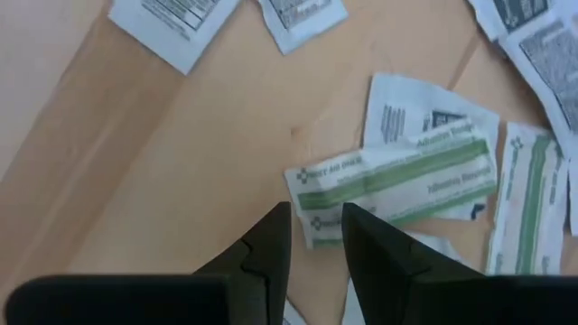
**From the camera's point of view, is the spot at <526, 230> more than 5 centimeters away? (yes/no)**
yes

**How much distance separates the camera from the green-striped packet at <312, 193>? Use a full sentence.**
The camera depth at the green-striped packet at <312, 193> is 11.8 centimeters.

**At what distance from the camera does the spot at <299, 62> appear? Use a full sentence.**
The picture puts the spot at <299, 62> at a depth of 11.7 centimeters.

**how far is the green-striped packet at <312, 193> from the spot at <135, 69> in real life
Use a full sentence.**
The straight-line distance between the spot at <135, 69> and the green-striped packet at <312, 193> is 8.3 centimeters.

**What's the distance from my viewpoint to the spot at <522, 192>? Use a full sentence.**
In this image, the depth of the spot at <522, 192> is roughly 12.6 centimeters.

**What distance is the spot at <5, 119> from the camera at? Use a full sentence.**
The distance from the camera to the spot at <5, 119> comes out to 10.8 centimeters.

